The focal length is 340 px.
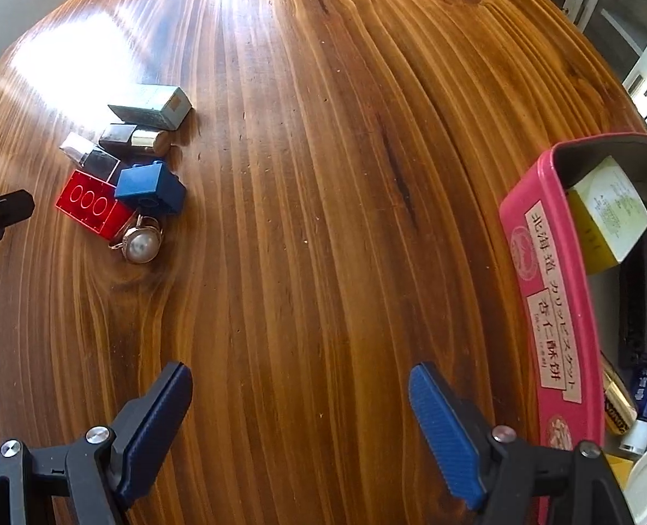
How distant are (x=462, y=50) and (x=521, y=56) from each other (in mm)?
58

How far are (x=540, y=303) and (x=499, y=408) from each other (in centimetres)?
5.7

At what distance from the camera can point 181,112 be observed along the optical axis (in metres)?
0.204

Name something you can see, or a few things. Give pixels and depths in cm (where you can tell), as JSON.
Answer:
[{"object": "pink tin", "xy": [551, 308], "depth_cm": 12.7}, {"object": "ring", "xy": [139, 242]}]

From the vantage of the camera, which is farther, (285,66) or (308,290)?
(285,66)

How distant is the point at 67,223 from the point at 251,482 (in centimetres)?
22.2

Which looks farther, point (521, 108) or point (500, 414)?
point (521, 108)

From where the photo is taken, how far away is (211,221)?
18.6cm

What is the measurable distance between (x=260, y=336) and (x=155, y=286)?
0.071m

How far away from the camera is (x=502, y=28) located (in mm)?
220

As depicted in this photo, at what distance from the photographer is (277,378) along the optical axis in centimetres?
15.9

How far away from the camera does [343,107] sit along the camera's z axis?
20.1 centimetres

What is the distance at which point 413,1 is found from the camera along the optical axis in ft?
0.773

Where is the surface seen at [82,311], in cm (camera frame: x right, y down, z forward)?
(-15.9, 3.1, 17.9)

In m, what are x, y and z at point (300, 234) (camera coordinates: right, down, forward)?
(-0.012, -0.015, 0.179)

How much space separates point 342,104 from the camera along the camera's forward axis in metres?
0.202

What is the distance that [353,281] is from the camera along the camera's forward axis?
0.170m
